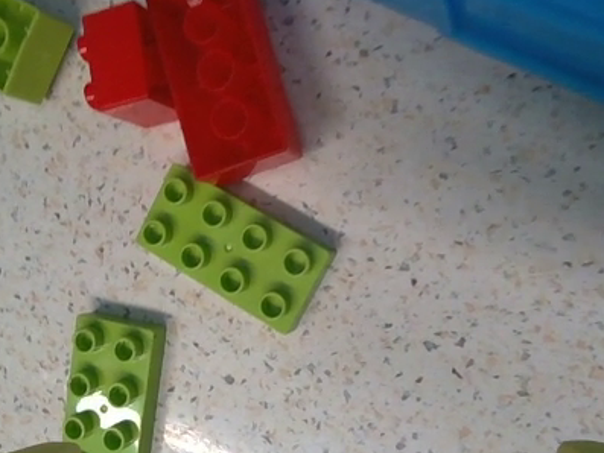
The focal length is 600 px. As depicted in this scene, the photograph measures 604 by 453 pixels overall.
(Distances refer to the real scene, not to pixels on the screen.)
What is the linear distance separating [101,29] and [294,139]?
0.069 meters

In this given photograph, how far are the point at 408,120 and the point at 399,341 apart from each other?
2.83 inches

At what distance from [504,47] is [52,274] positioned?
0.177 metres

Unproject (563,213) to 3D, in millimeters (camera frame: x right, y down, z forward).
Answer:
(80, -4, 181)

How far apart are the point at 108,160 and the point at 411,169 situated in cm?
11.1

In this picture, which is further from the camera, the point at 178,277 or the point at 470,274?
the point at 178,277

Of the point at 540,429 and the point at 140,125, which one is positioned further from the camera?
the point at 140,125

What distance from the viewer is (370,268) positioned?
0.196m

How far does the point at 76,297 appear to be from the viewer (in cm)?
22.5

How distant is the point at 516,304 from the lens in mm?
184

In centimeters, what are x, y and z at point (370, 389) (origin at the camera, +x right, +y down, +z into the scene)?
(2.3, 5.4, 19.5)

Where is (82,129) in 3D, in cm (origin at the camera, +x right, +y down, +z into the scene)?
(-8.2, -3.6, 22.6)

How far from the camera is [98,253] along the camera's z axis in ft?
0.732

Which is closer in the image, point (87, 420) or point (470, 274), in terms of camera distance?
point (470, 274)

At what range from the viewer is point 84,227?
0.225 metres

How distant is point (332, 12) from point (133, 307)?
12.6cm

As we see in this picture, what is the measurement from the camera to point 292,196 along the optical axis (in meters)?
0.203

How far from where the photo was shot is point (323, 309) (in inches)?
7.88

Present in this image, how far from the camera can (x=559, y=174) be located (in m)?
0.182

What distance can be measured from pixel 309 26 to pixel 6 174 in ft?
0.429

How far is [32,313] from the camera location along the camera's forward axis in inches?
9.06
